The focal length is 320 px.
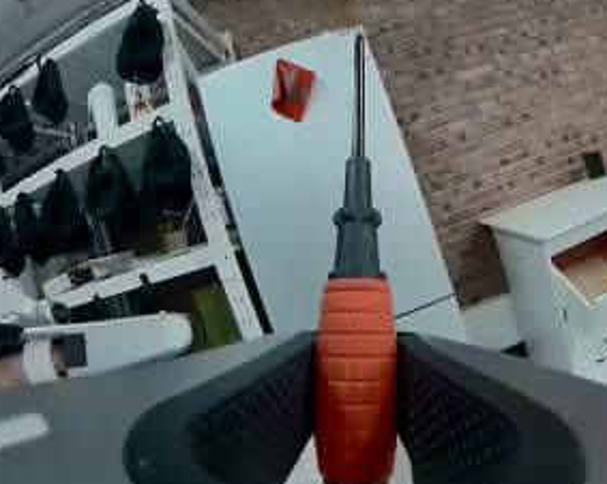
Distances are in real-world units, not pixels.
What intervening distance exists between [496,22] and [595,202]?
109.3 centimetres

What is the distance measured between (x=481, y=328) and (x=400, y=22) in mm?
1611

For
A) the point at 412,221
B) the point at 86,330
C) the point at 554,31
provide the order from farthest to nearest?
the point at 554,31
the point at 412,221
the point at 86,330

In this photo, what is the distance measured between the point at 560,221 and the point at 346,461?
1.15 meters

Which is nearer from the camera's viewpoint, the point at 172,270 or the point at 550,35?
the point at 172,270

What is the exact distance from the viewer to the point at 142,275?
0.97 m

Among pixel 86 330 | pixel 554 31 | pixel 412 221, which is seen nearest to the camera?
pixel 86 330

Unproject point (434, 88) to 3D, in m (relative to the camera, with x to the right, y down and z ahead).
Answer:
(0.623, -0.738, 1.366)

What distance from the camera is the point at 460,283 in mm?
1473

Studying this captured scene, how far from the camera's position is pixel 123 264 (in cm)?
104.2

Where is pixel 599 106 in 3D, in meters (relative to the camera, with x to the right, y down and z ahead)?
(1.588, -0.688, 1.202)

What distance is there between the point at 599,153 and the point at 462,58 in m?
0.84

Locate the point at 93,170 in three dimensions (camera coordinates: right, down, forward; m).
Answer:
(-0.643, -0.193, 0.916)

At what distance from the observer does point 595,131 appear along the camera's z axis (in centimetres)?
123.1

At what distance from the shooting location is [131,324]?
0.19 metres

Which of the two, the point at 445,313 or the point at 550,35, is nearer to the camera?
the point at 445,313

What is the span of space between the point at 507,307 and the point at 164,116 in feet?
5.44

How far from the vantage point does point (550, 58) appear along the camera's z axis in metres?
1.22

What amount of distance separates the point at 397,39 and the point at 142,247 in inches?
66.00

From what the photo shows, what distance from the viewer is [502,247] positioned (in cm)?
126.0

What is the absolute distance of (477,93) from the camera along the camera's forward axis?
1.33 metres

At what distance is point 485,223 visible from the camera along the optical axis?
133.0cm

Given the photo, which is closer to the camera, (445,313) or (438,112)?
(445,313)
